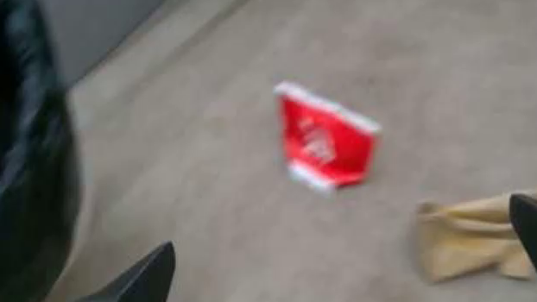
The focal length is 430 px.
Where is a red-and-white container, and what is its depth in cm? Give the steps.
Pixel: (330, 139)
Endpoints: (283, 126), (369, 166)
Size in the image = √((369 − 283)² + (166 − 126)²) = 95 px
Real size ≈ 14.1 cm
Distance from the camera = focal length × real size / size in the image = 430 × 14.1 / 95 = 63.8 cm
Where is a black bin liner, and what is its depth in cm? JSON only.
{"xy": [10, 214], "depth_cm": 30.8}
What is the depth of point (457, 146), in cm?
65.5
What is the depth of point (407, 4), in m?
0.95
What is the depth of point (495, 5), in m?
0.91
